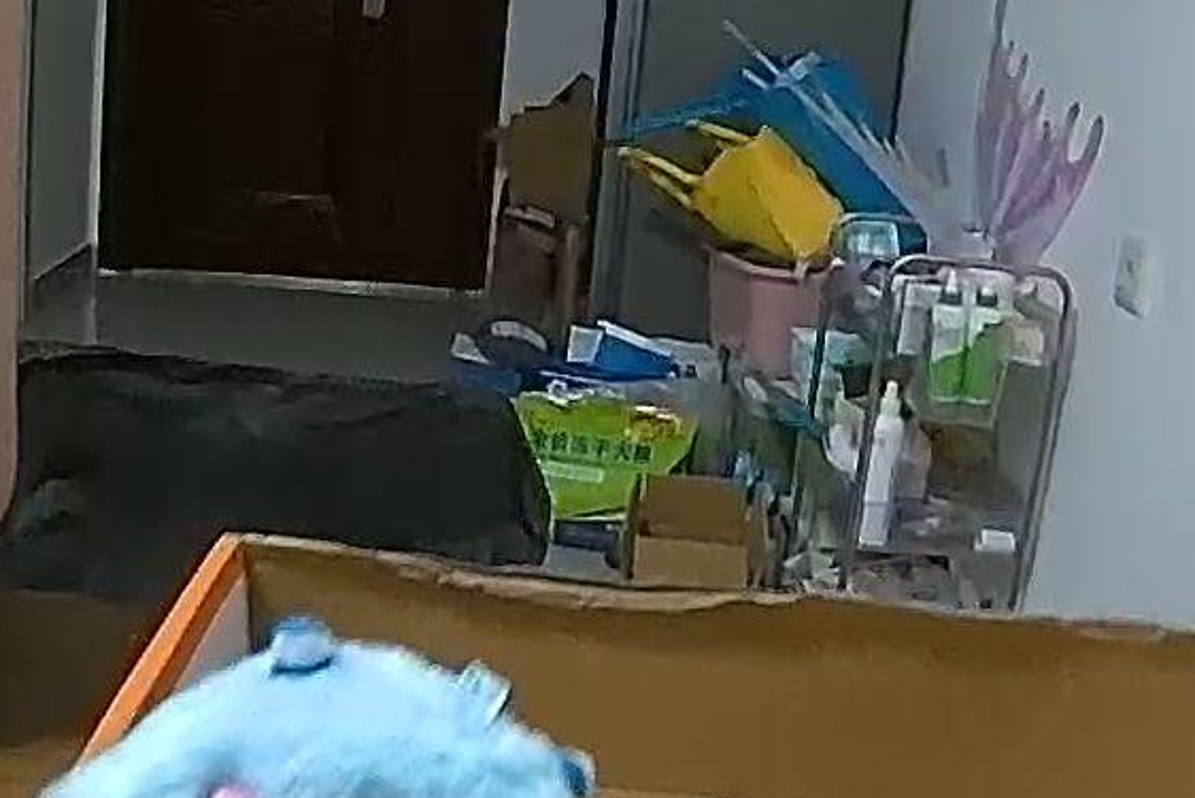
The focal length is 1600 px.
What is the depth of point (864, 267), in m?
2.08
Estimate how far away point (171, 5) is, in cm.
450.0
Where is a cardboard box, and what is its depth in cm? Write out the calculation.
Pixel: (698, 535)
Endpoints: (626, 533), (764, 533)
Apparent size = 764 - 626 = 138 px
Physical size ~ 19.5 cm
Distance from the camera = focal length * physical size / apparent size = 1600 * 19.5 / 138 = 226.1 cm
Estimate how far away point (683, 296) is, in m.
2.97
